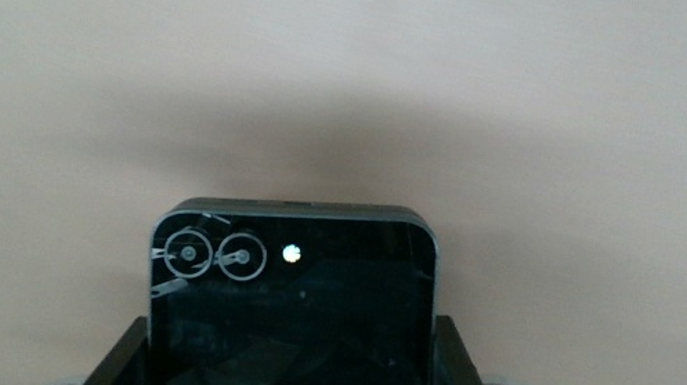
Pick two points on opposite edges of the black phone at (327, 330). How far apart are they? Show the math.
Real span ≈ 7.0 cm
Endpoints: (149, 328), (431, 332)
Apparent span = √((431 - 149)² + (332 - 328)²) = 282 px
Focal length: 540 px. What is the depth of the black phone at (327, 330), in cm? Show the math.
Distance from the camera = focal length · real span / apparent span = 540 · 7.0 / 282 = 13.4 cm
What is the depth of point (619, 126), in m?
0.196
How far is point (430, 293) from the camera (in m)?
0.133
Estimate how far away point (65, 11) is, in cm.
20.3
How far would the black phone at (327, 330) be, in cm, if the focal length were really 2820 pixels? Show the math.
Distance from the camera = focal length · real span / apparent span = 2820 · 7.0 / 282 = 70.0 cm
